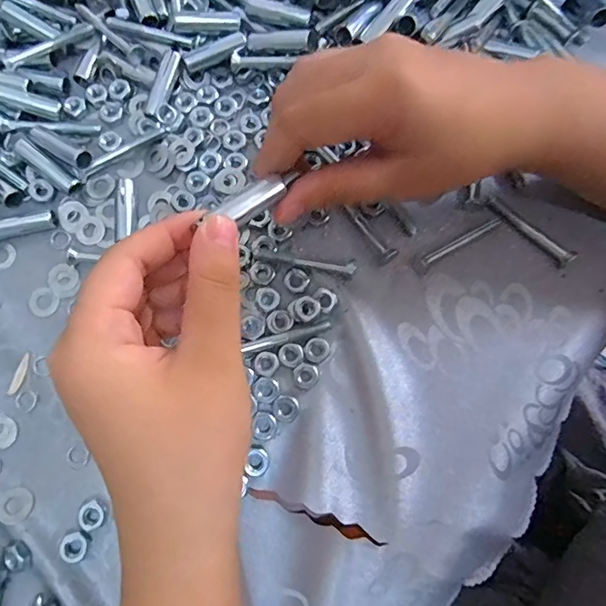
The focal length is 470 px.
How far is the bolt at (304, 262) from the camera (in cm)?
25.4
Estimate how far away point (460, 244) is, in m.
0.26
